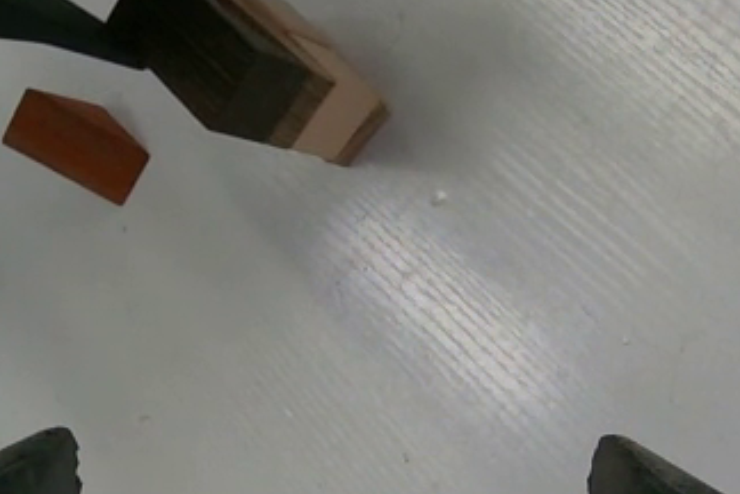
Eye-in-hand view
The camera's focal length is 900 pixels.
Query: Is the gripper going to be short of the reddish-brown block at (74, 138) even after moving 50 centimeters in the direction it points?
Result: nope
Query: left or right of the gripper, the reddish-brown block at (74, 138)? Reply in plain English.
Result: It's left for the reddish-brown block at (74, 138).
